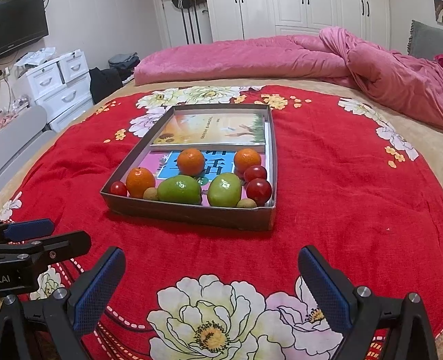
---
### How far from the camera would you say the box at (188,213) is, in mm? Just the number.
229

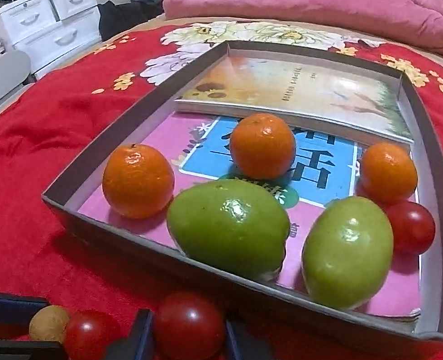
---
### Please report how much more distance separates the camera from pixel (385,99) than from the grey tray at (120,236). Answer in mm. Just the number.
129

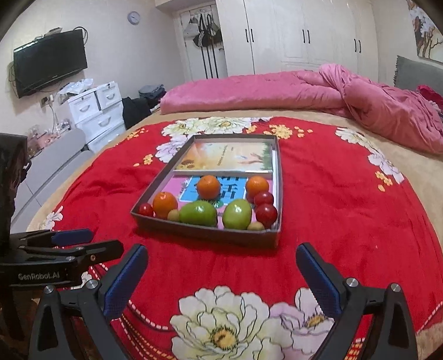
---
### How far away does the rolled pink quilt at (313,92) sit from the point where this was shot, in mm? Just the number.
662

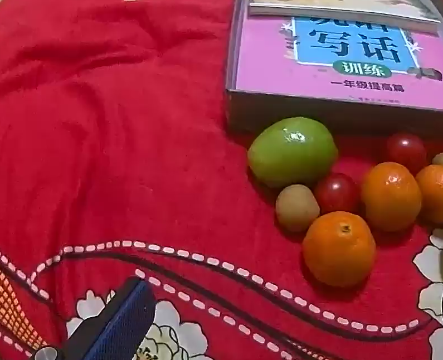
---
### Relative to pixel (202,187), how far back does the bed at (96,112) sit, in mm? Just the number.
39

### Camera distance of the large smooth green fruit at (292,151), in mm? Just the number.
194

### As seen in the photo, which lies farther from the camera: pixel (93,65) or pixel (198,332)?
pixel (93,65)

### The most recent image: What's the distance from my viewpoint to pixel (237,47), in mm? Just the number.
269

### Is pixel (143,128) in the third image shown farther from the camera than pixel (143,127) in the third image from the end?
Yes

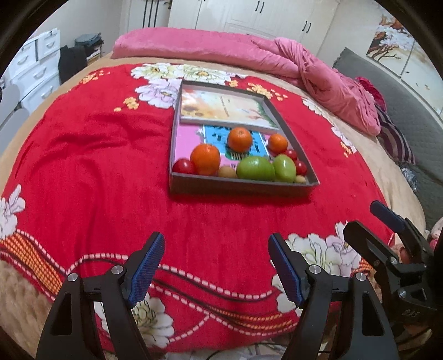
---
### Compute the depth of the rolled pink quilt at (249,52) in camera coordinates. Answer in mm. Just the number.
597

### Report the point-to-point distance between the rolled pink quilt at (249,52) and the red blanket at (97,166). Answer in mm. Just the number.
789

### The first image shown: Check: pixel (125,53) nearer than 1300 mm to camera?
No

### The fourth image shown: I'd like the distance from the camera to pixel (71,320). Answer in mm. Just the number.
185

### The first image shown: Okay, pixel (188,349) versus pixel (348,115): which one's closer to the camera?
pixel (188,349)

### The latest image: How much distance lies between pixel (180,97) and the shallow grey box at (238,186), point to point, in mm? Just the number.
236

